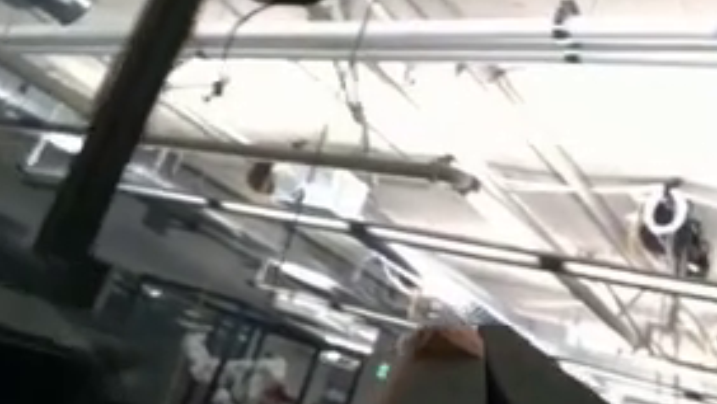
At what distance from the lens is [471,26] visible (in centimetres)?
327.8

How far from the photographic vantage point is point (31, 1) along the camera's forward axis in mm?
4400

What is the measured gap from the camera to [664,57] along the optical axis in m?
2.74

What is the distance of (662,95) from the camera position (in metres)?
3.57

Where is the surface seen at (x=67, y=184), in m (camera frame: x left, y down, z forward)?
(0.231, -0.014, 0.672)

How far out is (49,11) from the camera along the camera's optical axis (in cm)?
441.8

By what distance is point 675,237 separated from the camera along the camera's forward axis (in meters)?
4.50

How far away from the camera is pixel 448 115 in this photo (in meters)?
4.50

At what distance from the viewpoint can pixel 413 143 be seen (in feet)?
15.79

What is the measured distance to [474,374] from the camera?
88 millimetres

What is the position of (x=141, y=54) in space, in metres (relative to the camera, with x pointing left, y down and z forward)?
(0.180, -0.123, 0.702)
